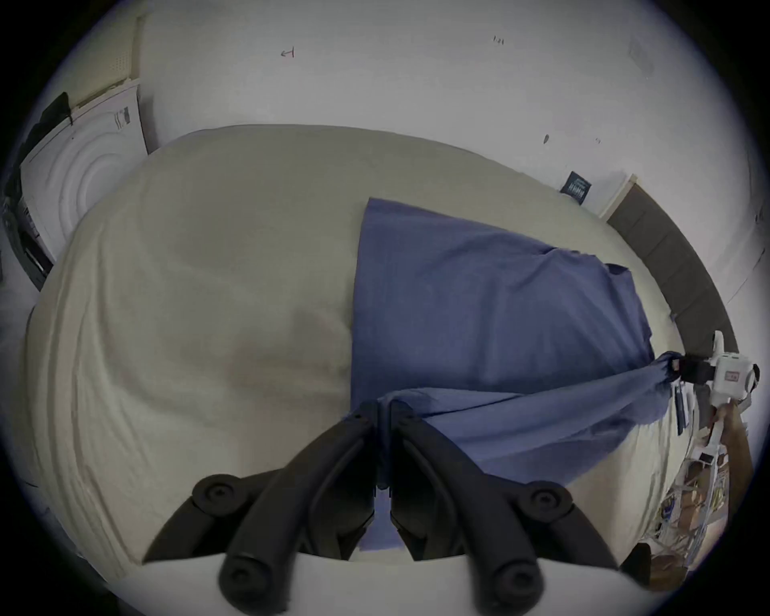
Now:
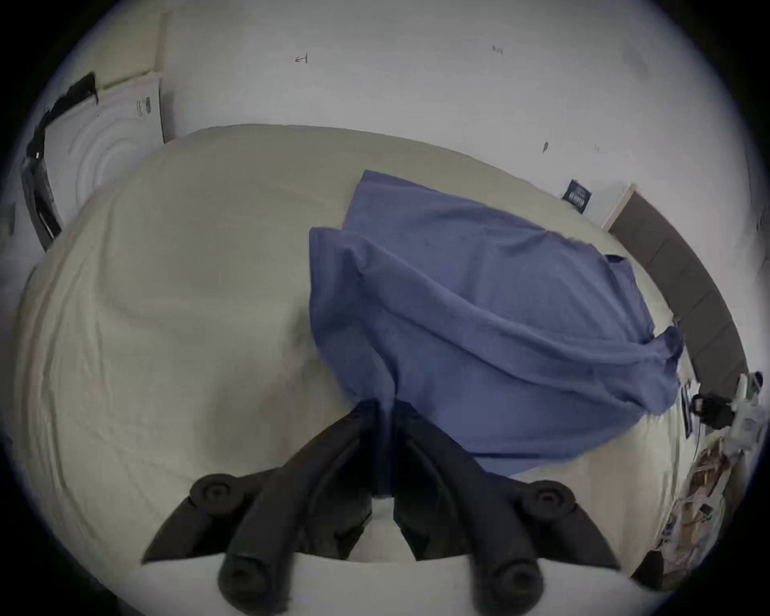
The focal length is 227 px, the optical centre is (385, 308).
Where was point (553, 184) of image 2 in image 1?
[552, 176]
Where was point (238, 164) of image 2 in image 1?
[232, 188]
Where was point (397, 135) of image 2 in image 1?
[393, 131]
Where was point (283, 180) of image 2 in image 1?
[284, 212]
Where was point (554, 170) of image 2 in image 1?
[554, 162]
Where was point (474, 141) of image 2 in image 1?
[473, 135]
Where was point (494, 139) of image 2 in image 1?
[493, 133]
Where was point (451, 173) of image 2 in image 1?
[454, 180]
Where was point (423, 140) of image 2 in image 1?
[420, 135]
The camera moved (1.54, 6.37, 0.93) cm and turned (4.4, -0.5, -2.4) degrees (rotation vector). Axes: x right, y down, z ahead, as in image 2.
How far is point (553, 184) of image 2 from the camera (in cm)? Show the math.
Same point in image 1: (552, 176)
Lens distortion: too large to triangulate
Depth by eye: about 73.9 cm
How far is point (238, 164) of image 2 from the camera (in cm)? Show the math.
Same point in image 1: (232, 188)
Lens distortion: too large to triangulate
Depth by eye: about 27.5 cm
